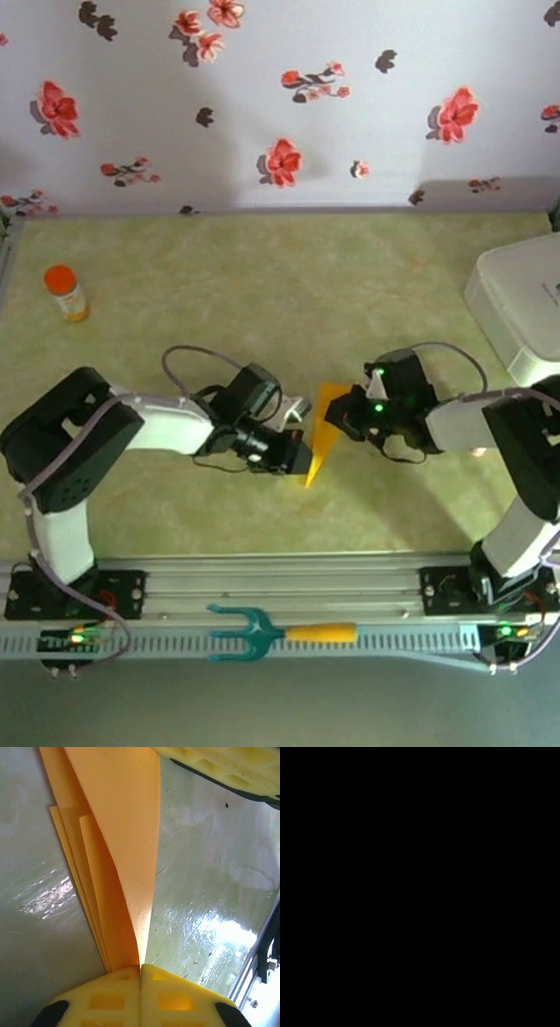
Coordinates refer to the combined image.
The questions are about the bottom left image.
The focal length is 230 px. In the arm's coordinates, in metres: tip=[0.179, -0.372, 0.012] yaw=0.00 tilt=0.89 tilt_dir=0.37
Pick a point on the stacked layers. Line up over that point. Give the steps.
Stacked layers: pixel (120, 836)
Spot straight below the gripper: (140, 963)
Error right in the picture: about -0.011 m
Error up in the picture: about 0.050 m
Picture right, in the arm's axes = (cos(yaw), sin(yaw)) = (cos(0.00), sin(0.00)) = (1.000, 0.000)
Picture up, in the arm's axes = (-sin(yaw), cos(yaw)) = (0.000, 1.000)
Move = error right * picture right + error up * picture up = -0.011 * (1.000, 0.000) + 0.050 * (0.000, 1.000) = (-0.011, 0.050) m
New position = tip + move = (0.179, -0.372) + (-0.011, 0.050) = (0.168, -0.322) m
Distance to move = sqrt((-0.011)^2 + 0.050^2) = 0.051 m
Lined up to begin with (within 0.02 m)? 0.051 >= 0.02, so no
